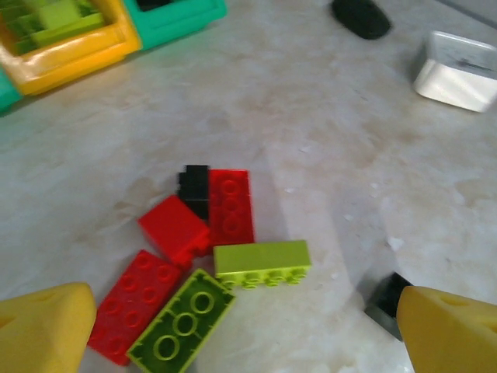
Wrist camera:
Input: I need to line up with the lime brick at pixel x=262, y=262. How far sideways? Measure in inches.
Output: 0.4 in right, roughly.
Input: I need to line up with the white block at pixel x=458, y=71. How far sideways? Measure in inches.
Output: 9.1 in right, roughly.
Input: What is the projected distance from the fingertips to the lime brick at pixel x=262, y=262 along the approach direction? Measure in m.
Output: About 0.090 m, forward only.
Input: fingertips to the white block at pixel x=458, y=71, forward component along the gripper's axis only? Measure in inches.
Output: Something like 11.1 in.
